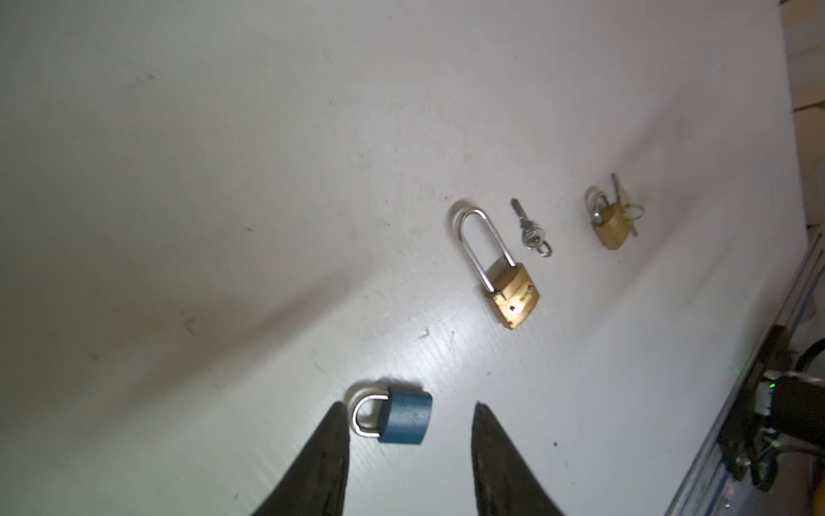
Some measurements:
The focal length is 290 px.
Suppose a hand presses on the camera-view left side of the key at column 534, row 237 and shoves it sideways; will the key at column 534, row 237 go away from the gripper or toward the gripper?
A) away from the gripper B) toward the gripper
A

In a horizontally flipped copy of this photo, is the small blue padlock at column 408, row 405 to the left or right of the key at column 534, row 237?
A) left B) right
B

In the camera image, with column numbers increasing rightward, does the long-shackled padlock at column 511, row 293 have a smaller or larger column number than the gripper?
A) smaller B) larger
B

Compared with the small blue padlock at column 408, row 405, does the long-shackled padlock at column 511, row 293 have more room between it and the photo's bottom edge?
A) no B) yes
B

